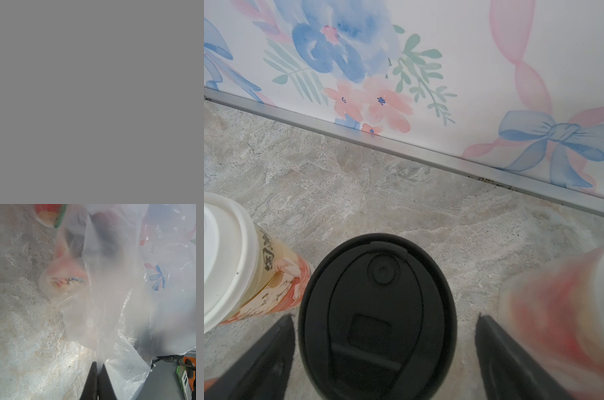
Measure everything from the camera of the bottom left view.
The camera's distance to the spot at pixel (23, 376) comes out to 0.216 metres.
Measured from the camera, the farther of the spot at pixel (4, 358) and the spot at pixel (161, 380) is the spot at pixel (161, 380).
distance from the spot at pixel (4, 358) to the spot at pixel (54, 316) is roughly 0.114 metres
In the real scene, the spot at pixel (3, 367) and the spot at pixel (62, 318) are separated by 0.136 metres, point to point.
